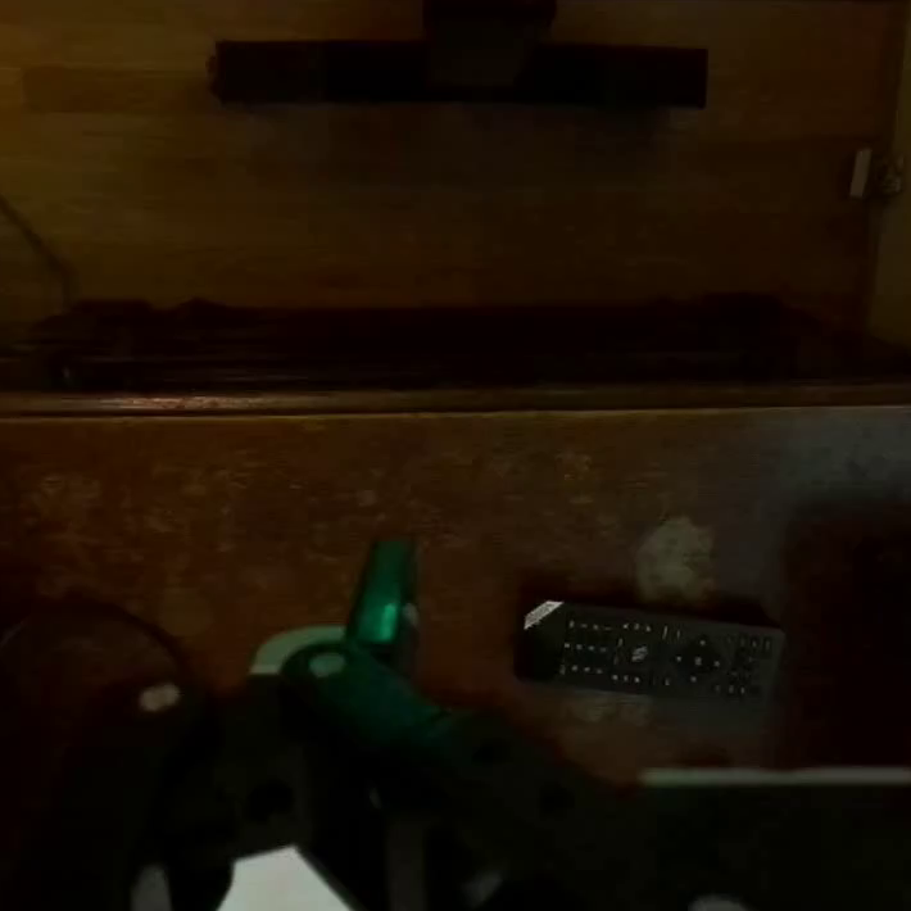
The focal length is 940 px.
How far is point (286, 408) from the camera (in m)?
0.551
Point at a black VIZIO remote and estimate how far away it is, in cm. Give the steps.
Position in the image: (615, 649)
Endpoints: (520, 638), (776, 668)
Apparent size = sqrt((776 - 520)^2 + (668 - 638)^2) = 258 px
Physical size ≈ 15.8 cm
Distance = focal length * physical size / apparent size = 940 * 15.8 / 258 = 57.6 cm
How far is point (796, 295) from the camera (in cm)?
131.8
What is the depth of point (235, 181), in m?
1.218
